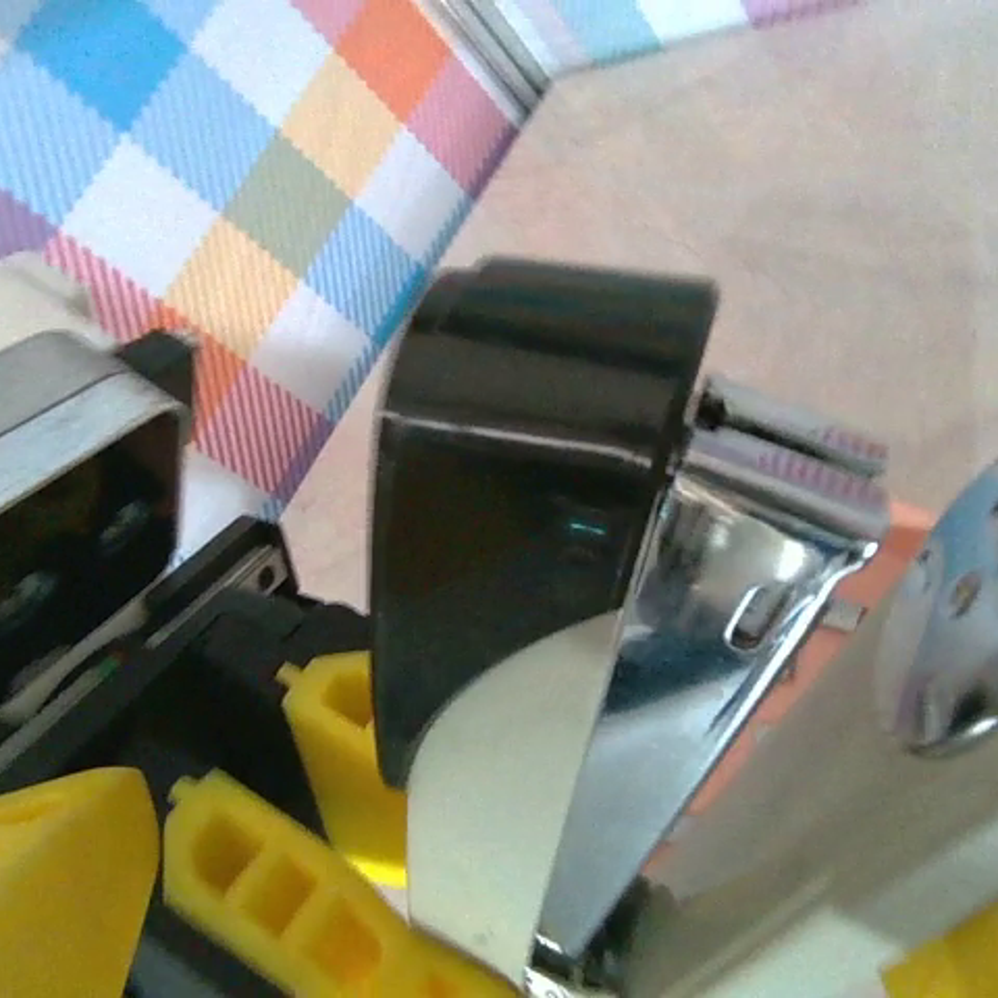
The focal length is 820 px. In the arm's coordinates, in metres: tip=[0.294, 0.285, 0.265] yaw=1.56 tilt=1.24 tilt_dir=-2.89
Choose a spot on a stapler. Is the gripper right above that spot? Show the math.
Stapler: at (533, 520)
Spot straight below the gripper: (499, 812)
Error right in the image ≈ 0.028 m
Error up in the image ≈ 0.009 m
Image right, in the arm's axes = (cos(yaw), sin(yaw)) = (cos(1.56), sin(1.56)) = (0.011, 1.000)
Image up, in the arm's axes = (-sin(yaw), cos(yaw)) = (-1.000, 0.011)
Move = error right × image right + error up × image up = 0.028 × (0.011, 1.000) + 0.009 × (-1.000, 0.011) = (-0.009, 0.028) m
Target = tip + move = (0.294, 0.285) + (-0.009, 0.028) = (0.285, 0.313) m
Distance to move = √((-0.009)² + 0.028²) = 0.029 m
Lined up (within 0.02 m)? 0.029 ≥ 0.02, so no
